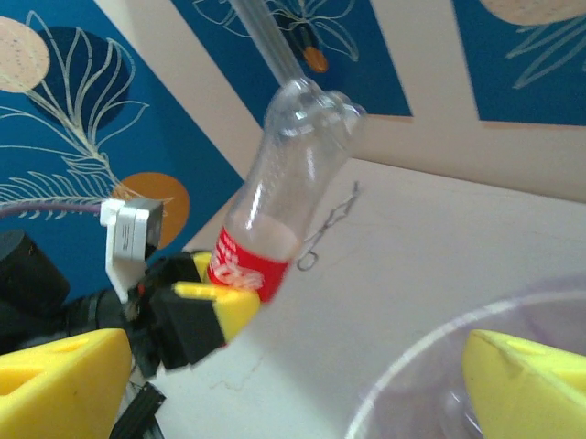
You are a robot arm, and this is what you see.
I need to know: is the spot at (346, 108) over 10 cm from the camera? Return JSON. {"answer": true}
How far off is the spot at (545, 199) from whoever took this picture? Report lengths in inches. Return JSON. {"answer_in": 22.2}
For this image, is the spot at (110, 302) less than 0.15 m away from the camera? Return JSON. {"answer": false}
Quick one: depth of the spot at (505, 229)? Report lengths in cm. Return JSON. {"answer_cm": 56.4}
